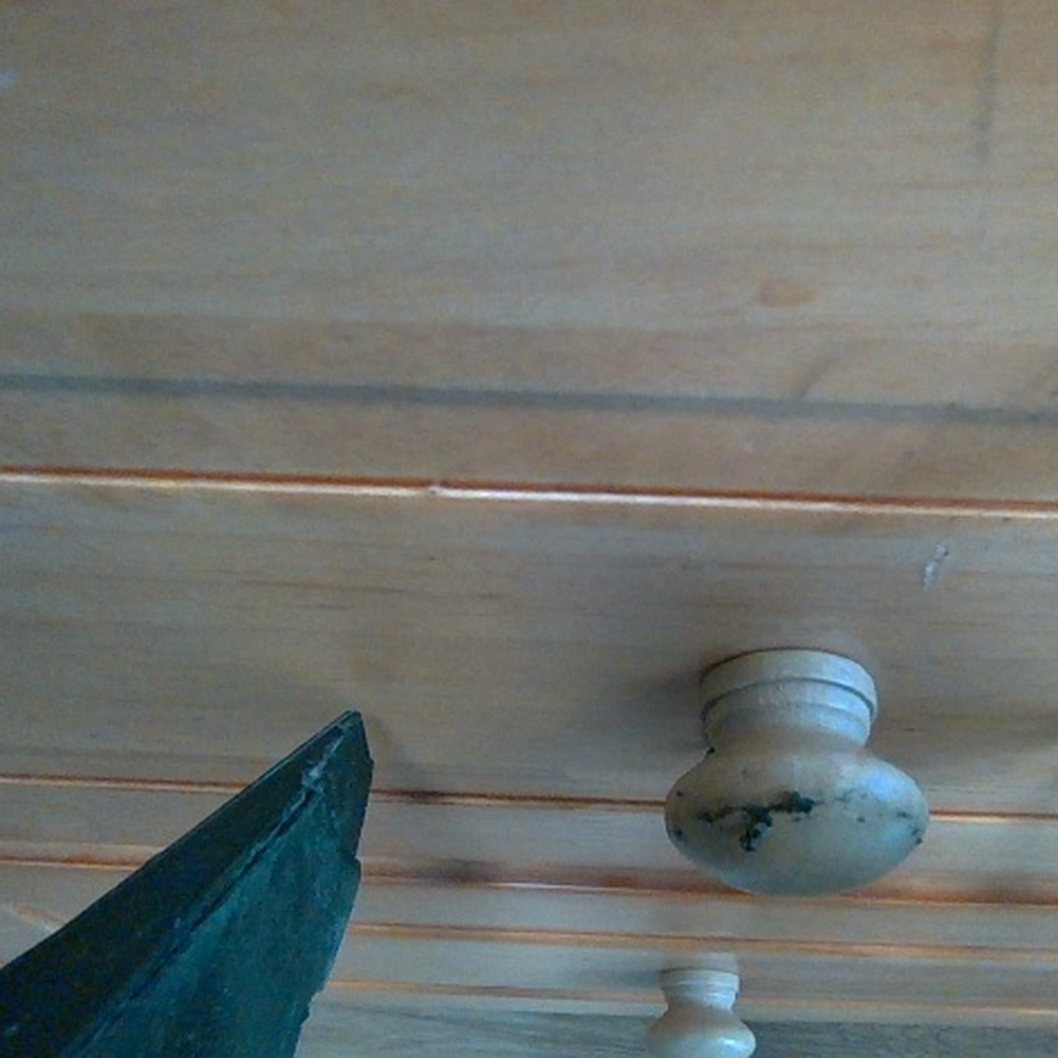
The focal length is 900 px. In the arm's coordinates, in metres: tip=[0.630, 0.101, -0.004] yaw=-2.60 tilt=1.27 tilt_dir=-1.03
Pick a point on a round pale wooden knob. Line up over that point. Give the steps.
Round pale wooden knob: at (698, 1025)
Spot straight below the gripper: (717, 731)
Gap right in the picture ≈ 0.003 m
Gap up in the picture ≈ 0.004 m
Picture right, in the arm's axes = (cos(yaw), sin(yaw)) = (cos(-2.60), sin(-2.60)) = (-0.857, -0.516)
Picture up, in the arm's axes = (-sin(yaw), cos(yaw)) = (0.516, -0.857)
Move = gap right × picture right + gap up × picture up = 0.003 × (-0.857, -0.516) + 0.004 × (0.516, -0.857) = (-0.001, -0.005) m
Target = tip + move = (0.630, 0.101) + (-0.001, -0.005) = (0.629, 0.096) m
Length of the move = √((-0.001)² + (-0.005)²) = 0.005 m
Lined up already (within 0.02 m)? 0.005 < 0.02, so yes
